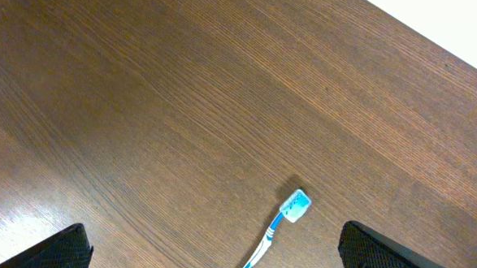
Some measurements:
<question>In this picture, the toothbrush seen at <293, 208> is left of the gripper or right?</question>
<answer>The side of the gripper that the toothbrush seen at <293, 208> is on is the right.</answer>
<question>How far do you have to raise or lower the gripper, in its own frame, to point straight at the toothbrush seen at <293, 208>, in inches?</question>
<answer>The up/down offset of the toothbrush seen at <293, 208> from the tool axis, in the gripper's frame, is 5.4 in down.</answer>
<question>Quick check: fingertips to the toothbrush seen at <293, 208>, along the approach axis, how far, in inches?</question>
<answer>Only counting the approach direction, the toothbrush seen at <293, 208> is forward of the fingertip plane by 7.1 in.</answer>
